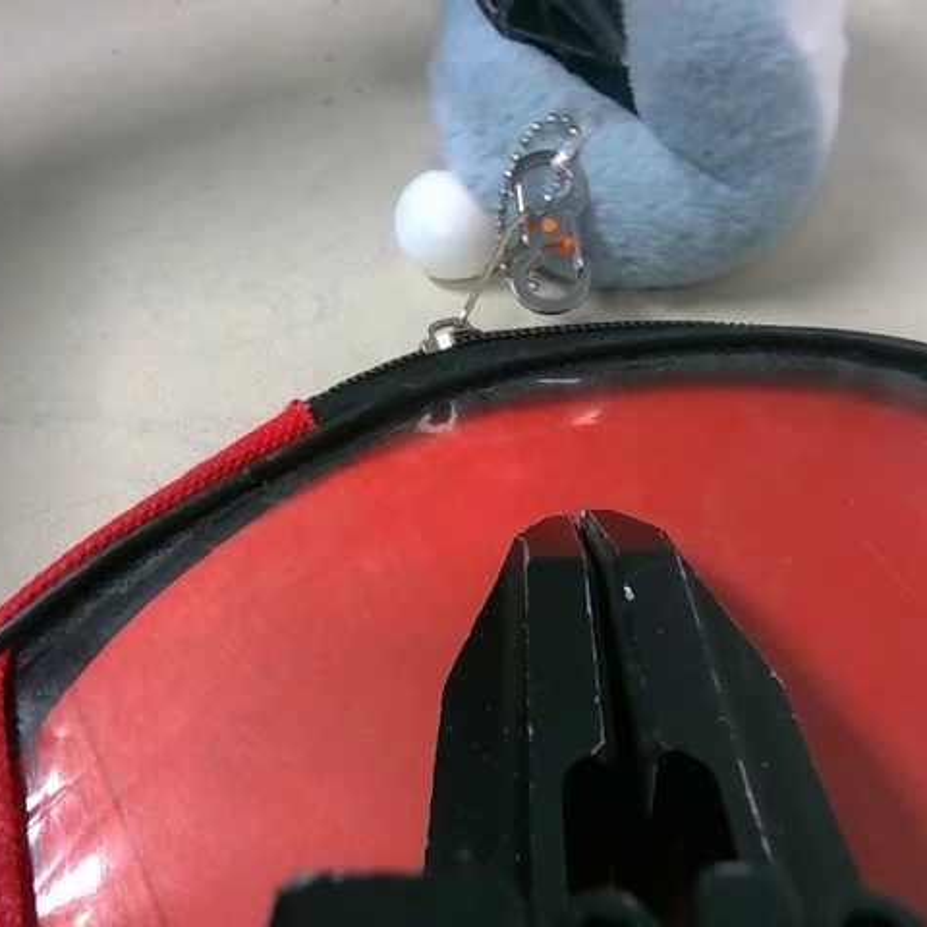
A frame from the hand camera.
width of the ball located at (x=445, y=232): 2.3 centimeters
